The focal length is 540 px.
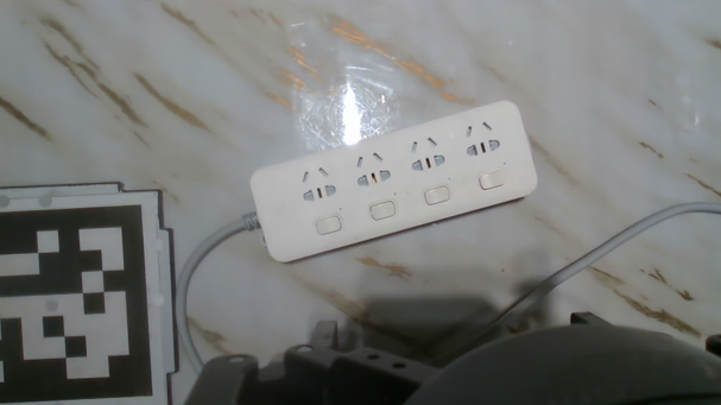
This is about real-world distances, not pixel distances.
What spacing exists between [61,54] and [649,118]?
46.9 centimetres

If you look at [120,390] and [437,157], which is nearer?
[437,157]

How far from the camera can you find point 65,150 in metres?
0.428

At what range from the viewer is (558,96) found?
42.9 centimetres

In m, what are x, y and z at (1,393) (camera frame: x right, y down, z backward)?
(-0.286, 0.153, -0.427)

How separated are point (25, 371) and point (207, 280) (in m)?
0.160

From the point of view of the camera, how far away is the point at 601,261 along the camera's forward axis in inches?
16.90

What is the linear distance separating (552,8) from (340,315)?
0.973ft

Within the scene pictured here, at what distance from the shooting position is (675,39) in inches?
16.89

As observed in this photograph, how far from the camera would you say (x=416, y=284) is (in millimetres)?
429

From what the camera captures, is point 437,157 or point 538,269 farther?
point 538,269

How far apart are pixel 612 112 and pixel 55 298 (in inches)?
18.32

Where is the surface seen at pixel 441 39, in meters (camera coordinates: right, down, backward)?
(0.064, -0.130, -0.429)

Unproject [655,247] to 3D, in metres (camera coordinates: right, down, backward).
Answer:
(0.234, 0.036, -0.430)

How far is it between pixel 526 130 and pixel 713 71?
15.5 cm

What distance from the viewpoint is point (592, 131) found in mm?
429

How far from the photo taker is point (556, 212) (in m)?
0.429

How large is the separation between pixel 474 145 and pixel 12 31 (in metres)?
0.373

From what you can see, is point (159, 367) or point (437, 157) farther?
point (159, 367)

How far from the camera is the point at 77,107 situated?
1.402ft

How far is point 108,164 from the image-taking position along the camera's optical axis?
0.428m
